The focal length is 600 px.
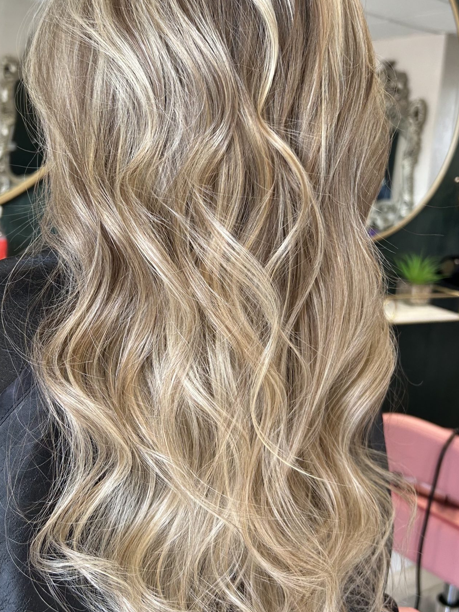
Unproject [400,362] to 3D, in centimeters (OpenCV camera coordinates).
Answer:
(60, 20, 218)

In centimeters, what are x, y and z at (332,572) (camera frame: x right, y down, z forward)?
(11, 27, 65)

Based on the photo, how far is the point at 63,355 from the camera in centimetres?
51

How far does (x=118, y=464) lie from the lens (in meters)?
0.54

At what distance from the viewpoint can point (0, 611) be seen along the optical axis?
52 cm

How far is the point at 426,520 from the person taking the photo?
1271 millimetres

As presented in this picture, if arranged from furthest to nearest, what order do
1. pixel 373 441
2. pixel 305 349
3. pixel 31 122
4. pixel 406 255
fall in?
pixel 406 255
pixel 31 122
pixel 373 441
pixel 305 349

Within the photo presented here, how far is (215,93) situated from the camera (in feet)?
1.65

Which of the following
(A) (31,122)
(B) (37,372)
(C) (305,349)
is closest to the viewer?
(B) (37,372)

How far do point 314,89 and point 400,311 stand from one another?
5.08 ft

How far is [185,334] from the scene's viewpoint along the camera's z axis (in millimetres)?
537

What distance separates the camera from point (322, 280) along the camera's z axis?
0.59 metres

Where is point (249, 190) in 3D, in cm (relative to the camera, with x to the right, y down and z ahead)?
(2, -11, 55)

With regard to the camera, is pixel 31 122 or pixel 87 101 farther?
pixel 31 122

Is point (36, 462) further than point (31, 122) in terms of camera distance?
No

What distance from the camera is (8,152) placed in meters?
1.32

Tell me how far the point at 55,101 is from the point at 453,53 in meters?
1.98

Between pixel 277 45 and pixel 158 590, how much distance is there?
1.65ft

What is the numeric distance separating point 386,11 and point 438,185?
0.67 meters

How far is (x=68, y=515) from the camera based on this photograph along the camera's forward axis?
1.72 ft

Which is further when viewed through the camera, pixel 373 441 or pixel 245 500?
pixel 373 441

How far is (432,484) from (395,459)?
9 cm

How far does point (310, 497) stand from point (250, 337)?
21cm
